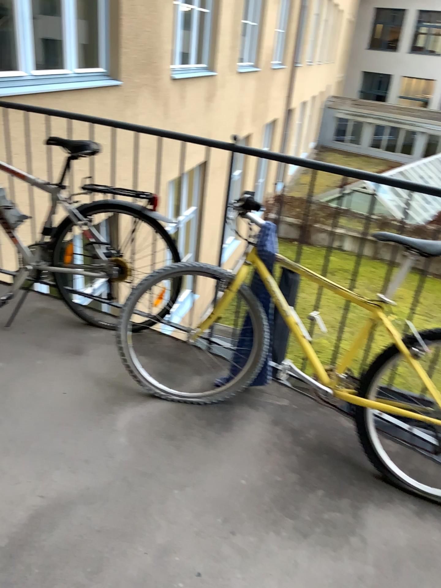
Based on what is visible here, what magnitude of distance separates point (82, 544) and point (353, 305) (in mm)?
1213

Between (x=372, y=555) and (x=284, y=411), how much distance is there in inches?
26.8

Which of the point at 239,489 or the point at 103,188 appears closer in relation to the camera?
the point at 239,489

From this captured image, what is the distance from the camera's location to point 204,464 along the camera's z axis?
180 cm

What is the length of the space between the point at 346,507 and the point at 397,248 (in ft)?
3.03

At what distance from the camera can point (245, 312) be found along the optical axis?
81.4 inches

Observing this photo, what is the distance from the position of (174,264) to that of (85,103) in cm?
334

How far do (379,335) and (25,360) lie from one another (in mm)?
1553

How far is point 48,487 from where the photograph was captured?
5.40 feet

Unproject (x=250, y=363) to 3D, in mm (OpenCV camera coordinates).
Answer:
(135, 332, 2150)

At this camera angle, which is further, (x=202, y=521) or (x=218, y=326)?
(x=218, y=326)

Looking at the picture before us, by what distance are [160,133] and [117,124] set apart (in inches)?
9.4

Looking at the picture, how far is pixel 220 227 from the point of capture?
2215 mm

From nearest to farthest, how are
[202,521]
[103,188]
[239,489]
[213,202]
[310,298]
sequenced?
[202,521] → [239,489] → [310,298] → [213,202] → [103,188]

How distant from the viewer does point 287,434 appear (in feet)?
6.49

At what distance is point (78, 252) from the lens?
97.7 inches

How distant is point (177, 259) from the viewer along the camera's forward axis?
217 centimetres

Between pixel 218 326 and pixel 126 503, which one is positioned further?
pixel 218 326

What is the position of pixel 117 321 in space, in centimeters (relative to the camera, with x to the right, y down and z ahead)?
(-44, 15, 211)

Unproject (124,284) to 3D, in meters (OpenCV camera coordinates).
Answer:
(-0.48, -0.01, 2.45)

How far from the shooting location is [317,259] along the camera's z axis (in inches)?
73.8

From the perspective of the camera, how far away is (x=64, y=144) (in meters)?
2.25

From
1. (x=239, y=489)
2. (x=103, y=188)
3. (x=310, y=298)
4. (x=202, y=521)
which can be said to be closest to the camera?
(x=202, y=521)
